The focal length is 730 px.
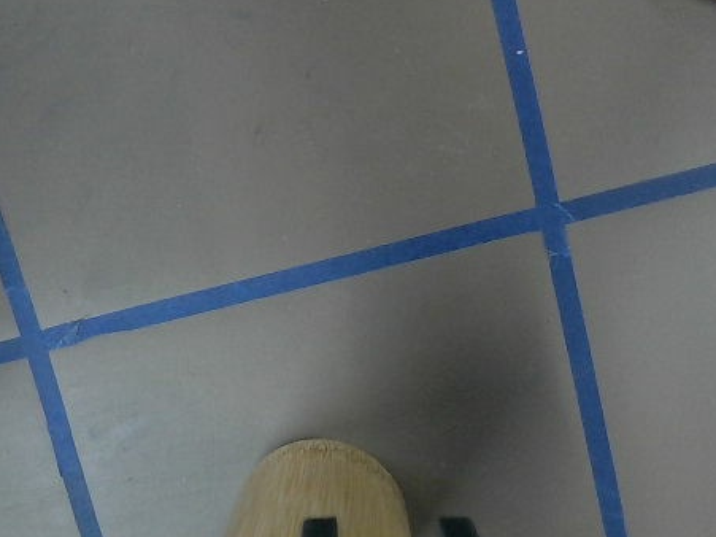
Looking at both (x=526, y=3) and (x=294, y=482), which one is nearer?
(x=294, y=482)

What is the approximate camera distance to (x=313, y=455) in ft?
1.04

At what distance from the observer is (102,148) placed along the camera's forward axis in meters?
0.32

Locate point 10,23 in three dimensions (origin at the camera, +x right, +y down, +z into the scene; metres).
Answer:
(-0.150, -0.106, 0.315)

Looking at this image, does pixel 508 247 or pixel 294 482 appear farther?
pixel 508 247

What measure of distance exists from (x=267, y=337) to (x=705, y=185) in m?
0.20

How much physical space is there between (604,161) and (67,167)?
0.767 ft

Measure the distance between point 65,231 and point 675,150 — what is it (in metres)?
0.27

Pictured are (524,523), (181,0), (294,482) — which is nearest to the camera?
(294,482)

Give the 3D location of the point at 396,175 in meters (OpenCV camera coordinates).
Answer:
(0.016, -0.040, 0.322)

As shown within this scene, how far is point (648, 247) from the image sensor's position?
1.065 feet

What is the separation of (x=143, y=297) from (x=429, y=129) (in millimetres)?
147

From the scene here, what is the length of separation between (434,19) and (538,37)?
45 millimetres

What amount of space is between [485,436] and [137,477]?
0.16 meters

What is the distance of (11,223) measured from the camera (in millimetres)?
324

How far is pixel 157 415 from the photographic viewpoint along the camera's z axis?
1.095ft

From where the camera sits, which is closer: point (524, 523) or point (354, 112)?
point (354, 112)

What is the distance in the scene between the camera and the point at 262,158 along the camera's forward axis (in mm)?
321

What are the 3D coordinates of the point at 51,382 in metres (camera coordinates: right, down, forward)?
(-0.141, 0.052, 0.332)

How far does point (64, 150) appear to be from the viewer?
321 millimetres

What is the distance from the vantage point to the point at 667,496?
33.8 cm

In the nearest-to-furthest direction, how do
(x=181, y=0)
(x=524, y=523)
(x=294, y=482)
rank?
(x=294, y=482)
(x=181, y=0)
(x=524, y=523)

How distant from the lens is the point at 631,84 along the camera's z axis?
0.32m
